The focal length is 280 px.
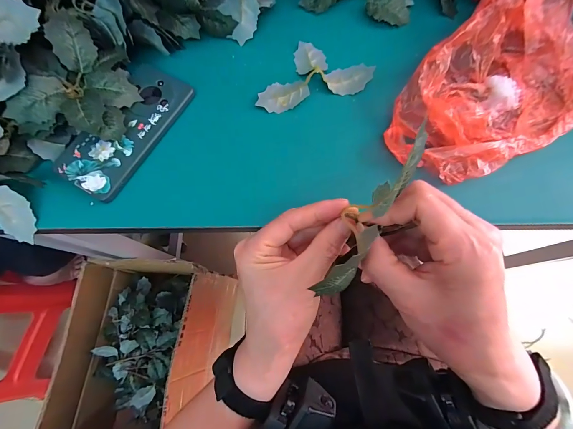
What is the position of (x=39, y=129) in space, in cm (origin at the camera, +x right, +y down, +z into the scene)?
(-26.0, -9.0, 29.4)

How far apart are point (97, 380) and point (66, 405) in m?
0.11

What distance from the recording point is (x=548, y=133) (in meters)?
0.29

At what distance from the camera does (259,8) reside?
341 millimetres

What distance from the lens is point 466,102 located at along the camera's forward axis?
12.02 inches

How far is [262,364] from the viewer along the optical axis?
20.1 centimetres

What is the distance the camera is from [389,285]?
168 mm

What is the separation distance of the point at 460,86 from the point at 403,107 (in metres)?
0.08

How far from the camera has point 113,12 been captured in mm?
309

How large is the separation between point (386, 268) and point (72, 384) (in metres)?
0.87

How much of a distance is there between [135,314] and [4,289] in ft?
1.25

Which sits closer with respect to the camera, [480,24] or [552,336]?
[480,24]

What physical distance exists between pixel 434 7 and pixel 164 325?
858 millimetres

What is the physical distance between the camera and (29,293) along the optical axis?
0.83 meters

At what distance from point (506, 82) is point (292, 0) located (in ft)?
0.92

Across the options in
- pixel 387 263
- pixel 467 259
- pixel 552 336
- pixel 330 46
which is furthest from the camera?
pixel 552 336

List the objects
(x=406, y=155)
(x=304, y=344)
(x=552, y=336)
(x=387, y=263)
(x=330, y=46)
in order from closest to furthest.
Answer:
(x=387, y=263)
(x=406, y=155)
(x=330, y=46)
(x=304, y=344)
(x=552, y=336)

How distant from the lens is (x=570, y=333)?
3.041 ft

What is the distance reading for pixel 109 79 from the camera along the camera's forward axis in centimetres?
30.6

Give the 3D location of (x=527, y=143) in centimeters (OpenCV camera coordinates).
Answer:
(24.1, -7.1, 28.0)

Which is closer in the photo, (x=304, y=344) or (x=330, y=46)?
(x=330, y=46)

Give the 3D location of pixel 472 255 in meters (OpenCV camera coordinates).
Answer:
(0.093, 0.020, 0.139)

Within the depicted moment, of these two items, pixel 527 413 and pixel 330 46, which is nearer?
pixel 527 413
